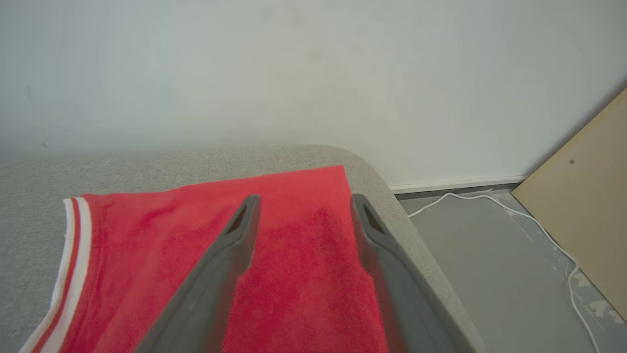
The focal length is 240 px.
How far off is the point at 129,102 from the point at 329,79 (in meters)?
0.315

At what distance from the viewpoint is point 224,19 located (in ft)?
1.017

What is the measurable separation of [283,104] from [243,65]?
0.096 m

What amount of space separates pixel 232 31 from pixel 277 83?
0.102 m

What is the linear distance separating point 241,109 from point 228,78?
0.191 feet

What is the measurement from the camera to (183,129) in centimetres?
40.8

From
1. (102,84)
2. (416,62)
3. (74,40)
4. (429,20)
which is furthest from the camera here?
(416,62)

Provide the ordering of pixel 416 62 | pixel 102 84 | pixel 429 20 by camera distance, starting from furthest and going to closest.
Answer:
pixel 416 62 > pixel 429 20 > pixel 102 84

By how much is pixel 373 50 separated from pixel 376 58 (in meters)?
0.016

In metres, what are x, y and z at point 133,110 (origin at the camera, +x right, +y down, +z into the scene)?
(-0.272, -0.096, 0.358)

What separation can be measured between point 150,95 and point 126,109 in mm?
43

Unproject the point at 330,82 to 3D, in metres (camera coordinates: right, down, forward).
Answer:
(0.032, -0.163, 0.428)

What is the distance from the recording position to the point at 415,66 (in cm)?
44.5

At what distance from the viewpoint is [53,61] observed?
279mm

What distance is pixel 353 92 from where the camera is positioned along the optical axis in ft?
1.490

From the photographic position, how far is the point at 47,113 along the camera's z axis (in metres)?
0.318

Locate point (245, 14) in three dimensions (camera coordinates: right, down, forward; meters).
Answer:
(-0.090, -0.211, 0.314)

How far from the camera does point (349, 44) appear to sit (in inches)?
15.25

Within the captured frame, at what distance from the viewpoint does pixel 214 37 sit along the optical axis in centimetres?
32.3

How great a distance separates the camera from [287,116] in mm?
455

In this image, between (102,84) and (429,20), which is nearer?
(102,84)

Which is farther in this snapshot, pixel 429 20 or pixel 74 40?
pixel 429 20

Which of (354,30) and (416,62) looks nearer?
(354,30)
